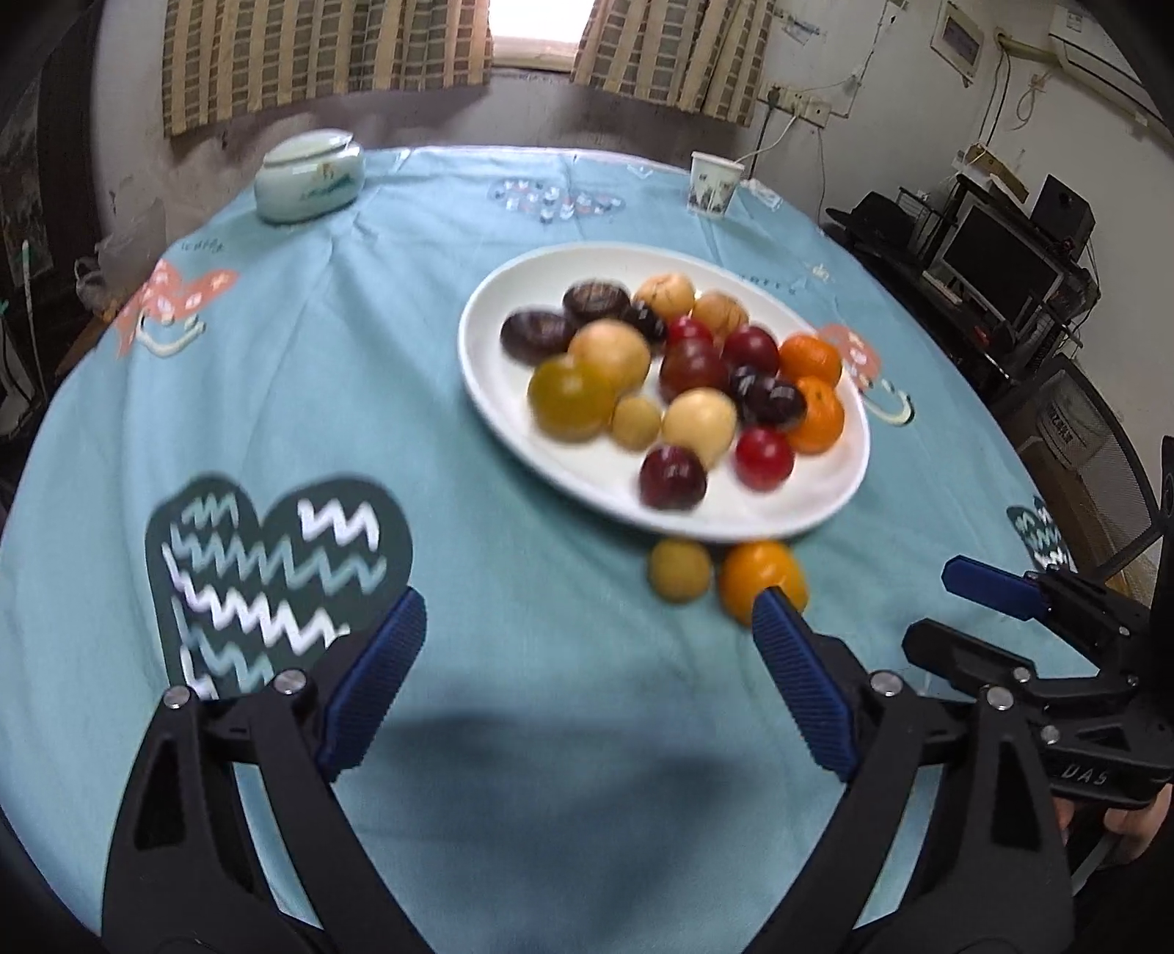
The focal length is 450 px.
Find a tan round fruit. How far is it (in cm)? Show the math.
Pixel: (703, 419)
Edges: (672, 403), (732, 443)
Size in pixels = √((732 − 672)² + (443 − 403)²) = 72 px
True size ≈ 3.6 cm
Distance from the camera = focal length × true size ÷ size in pixels = 450 × 3.6 ÷ 72 = 22.5 cm
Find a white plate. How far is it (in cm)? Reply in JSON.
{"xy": [593, 465], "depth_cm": 21.9}
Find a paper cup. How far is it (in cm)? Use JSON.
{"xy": [715, 177], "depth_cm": 47.2}
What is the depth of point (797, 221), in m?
0.570
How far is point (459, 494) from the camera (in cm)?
20.2
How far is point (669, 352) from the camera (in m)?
0.244
